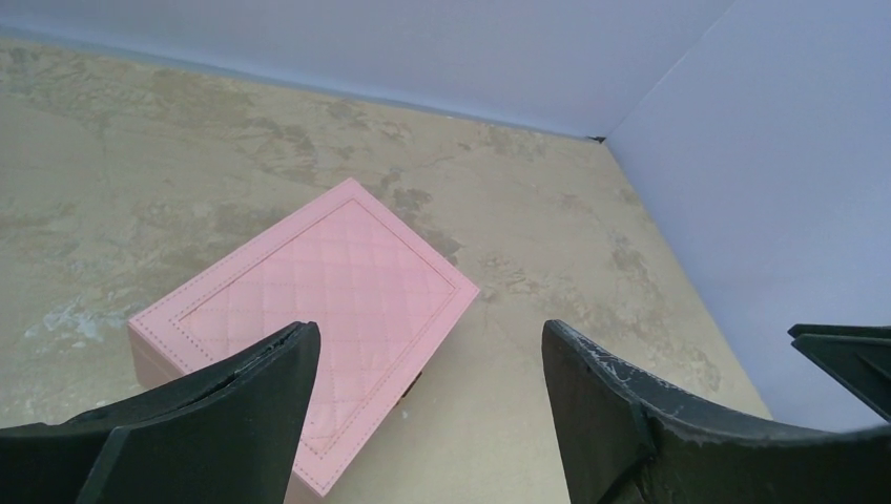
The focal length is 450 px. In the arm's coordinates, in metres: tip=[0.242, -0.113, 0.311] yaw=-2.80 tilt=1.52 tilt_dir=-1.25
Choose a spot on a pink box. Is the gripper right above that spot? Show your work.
Pink box: at (338, 268)
Where the gripper would land: (307, 471)
Offset right in the picture ≈ -0.006 m, ignoring height (the point only appears right of the landing spot because of the viewpoint)
Offset up in the picture ≈ 0.158 m
Picture right, in the arm's axes = (cos(yaw), sin(yaw)) = (cos(-2.80), sin(-2.80)) = (-0.942, -0.335)
Picture up, in the arm's axes = (-sin(yaw), cos(yaw)) = (0.335, -0.942)
Move = offset right × picture right + offset up × picture up = -0.006 × (-0.942, -0.335) + 0.158 × (0.335, -0.942) = (0.059, -0.147) m
Target = tip + move = (0.242, -0.113) + (0.059, -0.147) = (0.301, -0.260) m
Length of the move = √(0.059² + (-0.147)²) = 0.158 m
Lined up (within 0.02 m)? 0.158 ≥ 0.02, so no
